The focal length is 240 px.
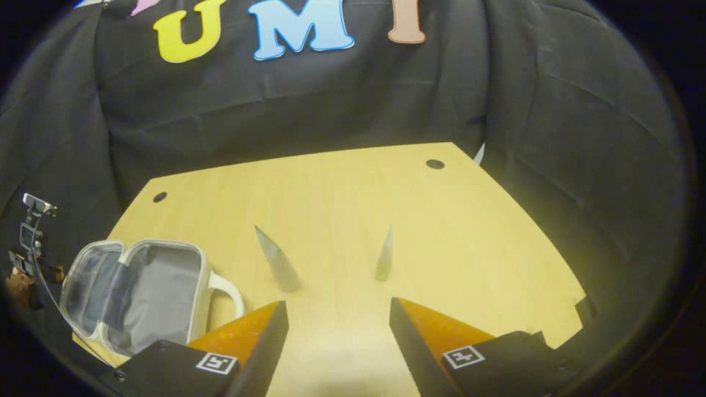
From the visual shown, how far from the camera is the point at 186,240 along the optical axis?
1.345 ft

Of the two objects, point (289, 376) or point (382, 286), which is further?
point (382, 286)

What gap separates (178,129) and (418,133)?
0.917 m

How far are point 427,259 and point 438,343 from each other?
305 mm

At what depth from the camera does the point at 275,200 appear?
1.701 feet

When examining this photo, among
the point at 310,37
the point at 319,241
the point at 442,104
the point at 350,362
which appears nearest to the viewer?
the point at 350,362

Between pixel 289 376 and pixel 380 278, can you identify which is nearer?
pixel 289 376

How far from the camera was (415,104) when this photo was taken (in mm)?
807

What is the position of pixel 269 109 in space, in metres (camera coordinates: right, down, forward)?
(-0.275, -0.353, 0.740)

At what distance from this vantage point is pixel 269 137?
0.794 metres

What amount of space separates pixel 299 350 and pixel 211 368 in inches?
9.78

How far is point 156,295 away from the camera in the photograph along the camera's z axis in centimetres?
26.9

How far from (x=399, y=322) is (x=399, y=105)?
83.3cm

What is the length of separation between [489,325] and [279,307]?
308 millimetres

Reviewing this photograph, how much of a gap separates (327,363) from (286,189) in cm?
42.9

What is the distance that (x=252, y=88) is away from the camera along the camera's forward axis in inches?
27.09

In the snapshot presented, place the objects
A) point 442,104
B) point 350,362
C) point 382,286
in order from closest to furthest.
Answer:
point 350,362 → point 382,286 → point 442,104

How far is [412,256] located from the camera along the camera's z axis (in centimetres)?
38.3

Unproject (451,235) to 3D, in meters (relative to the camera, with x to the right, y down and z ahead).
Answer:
(0.185, 0.073, 0.418)

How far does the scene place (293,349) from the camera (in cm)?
24.9

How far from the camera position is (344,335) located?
271 mm

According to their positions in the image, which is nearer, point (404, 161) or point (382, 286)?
point (382, 286)

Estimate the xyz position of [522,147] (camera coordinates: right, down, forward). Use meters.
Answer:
(0.545, -0.193, 0.615)
